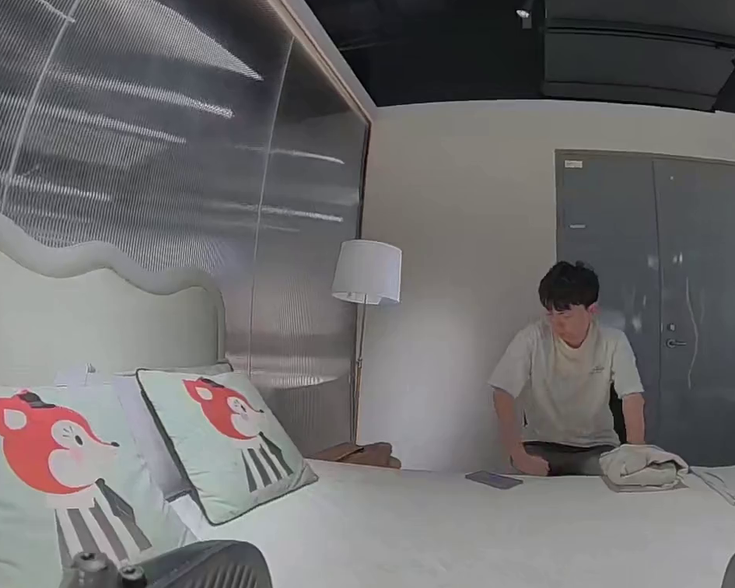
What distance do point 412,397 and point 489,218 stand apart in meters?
1.302

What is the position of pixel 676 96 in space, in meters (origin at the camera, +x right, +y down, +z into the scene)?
(2.060, -1.505, 2.421)

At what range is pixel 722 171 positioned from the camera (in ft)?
7.717

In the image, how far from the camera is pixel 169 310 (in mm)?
1418

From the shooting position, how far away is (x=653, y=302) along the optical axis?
2428mm

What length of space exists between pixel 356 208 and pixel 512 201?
1088 millimetres

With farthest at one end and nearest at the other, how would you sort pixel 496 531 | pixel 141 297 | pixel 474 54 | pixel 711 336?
1. pixel 474 54
2. pixel 711 336
3. pixel 141 297
4. pixel 496 531

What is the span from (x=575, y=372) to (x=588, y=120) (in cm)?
220.6

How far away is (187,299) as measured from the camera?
4.969ft

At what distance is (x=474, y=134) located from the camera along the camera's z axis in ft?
9.889

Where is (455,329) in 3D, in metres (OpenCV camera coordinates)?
(0.565, 0.228, 2.824)

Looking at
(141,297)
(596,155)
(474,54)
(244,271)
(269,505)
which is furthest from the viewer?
(474,54)

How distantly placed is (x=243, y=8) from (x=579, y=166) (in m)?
2.291

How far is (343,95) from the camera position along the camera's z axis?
287.8 cm

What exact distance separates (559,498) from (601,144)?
262.0cm

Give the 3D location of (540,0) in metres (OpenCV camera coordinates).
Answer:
(0.819, -1.676, 2.009)

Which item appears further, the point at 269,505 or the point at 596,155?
the point at 596,155

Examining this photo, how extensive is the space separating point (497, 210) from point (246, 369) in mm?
1910

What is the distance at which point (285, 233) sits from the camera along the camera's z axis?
7.506 ft

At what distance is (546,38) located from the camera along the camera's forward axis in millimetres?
2270

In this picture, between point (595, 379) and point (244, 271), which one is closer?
point (595, 379)

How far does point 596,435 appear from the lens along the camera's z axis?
4.484 ft

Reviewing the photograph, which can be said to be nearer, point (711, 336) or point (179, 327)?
point (179, 327)
